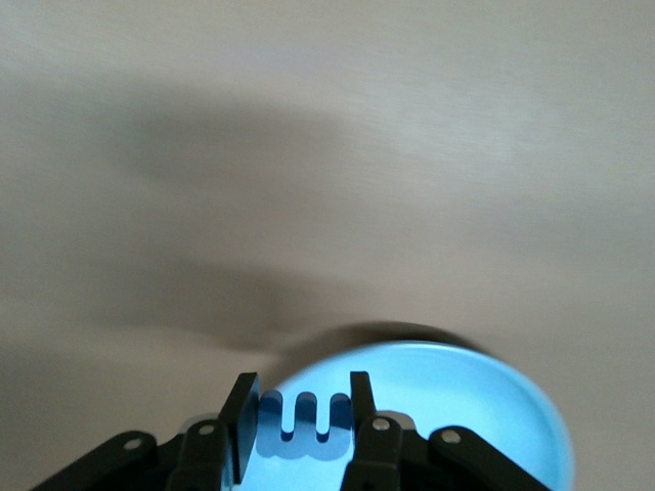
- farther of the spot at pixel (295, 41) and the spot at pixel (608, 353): spot at pixel (608, 353)
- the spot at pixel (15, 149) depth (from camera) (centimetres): 20.0
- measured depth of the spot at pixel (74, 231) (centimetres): 21.1
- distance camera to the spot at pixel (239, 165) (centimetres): 20.5
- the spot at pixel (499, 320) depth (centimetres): 23.1
